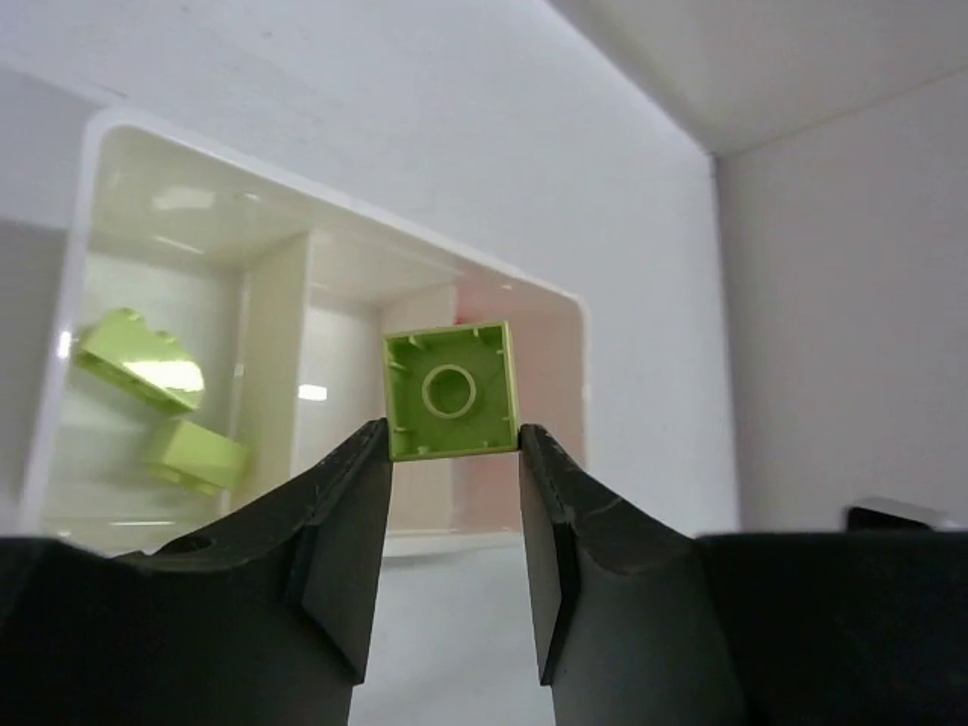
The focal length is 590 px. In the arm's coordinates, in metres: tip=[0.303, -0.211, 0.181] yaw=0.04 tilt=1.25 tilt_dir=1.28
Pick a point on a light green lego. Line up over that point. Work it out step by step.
Light green lego: pixel (448, 377)
Where the gripper would land: (464, 435)
Error right in the picture ≈ -0.004 m
Error up in the picture ≈ 0.014 m
Picture right, in the arm's axes = (cos(yaw), sin(yaw)) = (cos(0.04), sin(0.04)) = (0.999, 0.040)
Picture up, in the arm's axes = (-sin(yaw), cos(yaw)) = (-0.040, 0.999)
Move = error right * picture right + error up * picture up = -0.004 * (0.999, 0.040) + 0.014 * (-0.040, 0.999) = (-0.005, 0.014) m
New position = tip + move = (0.303, -0.211) + (-0.005, 0.014) = (0.298, -0.197) m
Length of the move = sqrt((-0.005)^2 + 0.014^2) = 0.015 m
Lined up already (within 0.02 m)? 0.015 < 0.02, so yes
